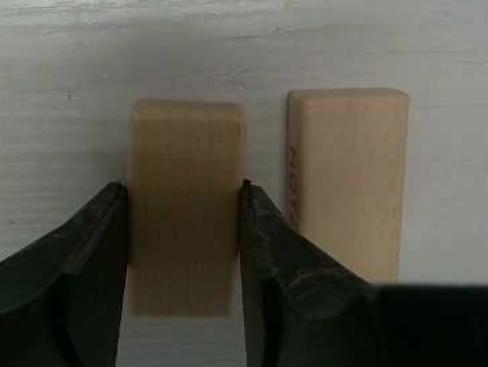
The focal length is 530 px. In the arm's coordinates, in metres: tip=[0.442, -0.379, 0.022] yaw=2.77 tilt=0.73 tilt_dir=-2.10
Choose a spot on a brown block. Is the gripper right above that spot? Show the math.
Brown block: at (185, 159)
Going straight down, the gripper lands at: (185, 196)
Gap right in the image ≈ -0.001 m
Gap up in the image ≈ 0.014 m
Image right, in the arm's axes = (cos(yaw), sin(yaw)) = (cos(2.77), sin(2.77)) = (-0.932, 0.363)
Image up, in the arm's axes = (-sin(yaw), cos(yaw)) = (-0.363, -0.932)
Move = gap right · image right + gap up · image up = -0.001 · (-0.932, 0.363) + 0.014 · (-0.363, -0.932) = (-0.004, -0.013) m
Target = tip + move = (0.442, -0.379) + (-0.004, -0.013) = (0.438, -0.392) m
Distance to move = √((-0.004)² + (-0.013)²) = 0.014 m
Lined up (within 0.02 m)? 0.014 < 0.02, so yes
